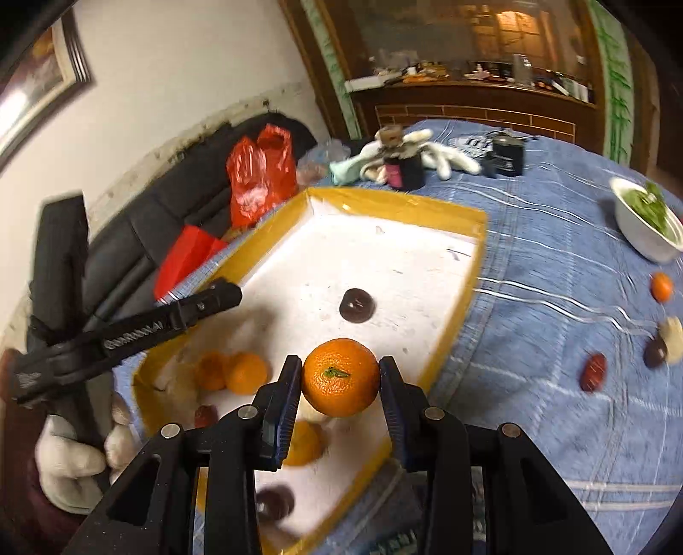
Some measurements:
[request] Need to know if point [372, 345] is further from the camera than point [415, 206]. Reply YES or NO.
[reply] NO.
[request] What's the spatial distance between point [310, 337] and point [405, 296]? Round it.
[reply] 9 centimetres.
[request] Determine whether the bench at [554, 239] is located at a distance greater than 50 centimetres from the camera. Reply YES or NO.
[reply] NO.
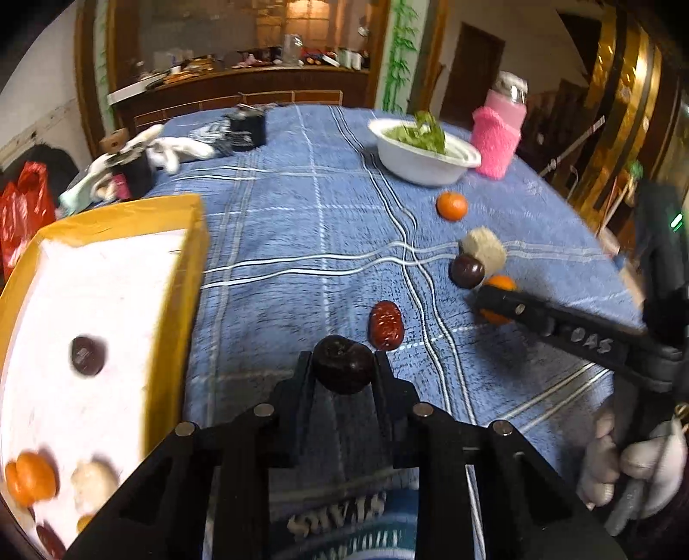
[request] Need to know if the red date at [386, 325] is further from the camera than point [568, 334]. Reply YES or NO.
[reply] YES.
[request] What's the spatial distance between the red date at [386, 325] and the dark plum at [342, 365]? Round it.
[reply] 5 centimetres.
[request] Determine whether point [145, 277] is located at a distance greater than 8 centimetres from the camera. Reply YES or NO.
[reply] YES.
